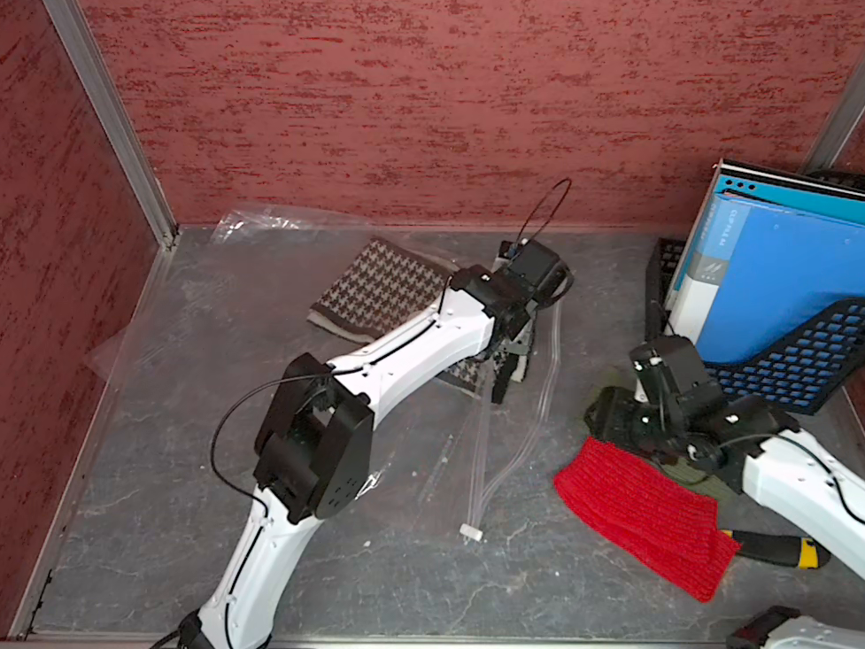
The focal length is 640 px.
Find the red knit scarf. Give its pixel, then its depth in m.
(672, 529), 0.852 m
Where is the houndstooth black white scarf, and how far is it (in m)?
(385, 284), 1.118 m
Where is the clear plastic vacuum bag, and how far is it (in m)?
(271, 288), 1.120 m
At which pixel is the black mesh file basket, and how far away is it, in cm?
(802, 374), 92.3 cm
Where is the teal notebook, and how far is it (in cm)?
(765, 182), 87.4 cm
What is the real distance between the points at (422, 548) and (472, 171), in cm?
63.6
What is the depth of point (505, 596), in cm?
82.3
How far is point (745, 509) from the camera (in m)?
0.893
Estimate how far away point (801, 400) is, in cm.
97.2
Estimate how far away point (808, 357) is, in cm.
88.8
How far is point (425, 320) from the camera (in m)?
0.632
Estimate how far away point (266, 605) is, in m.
0.639
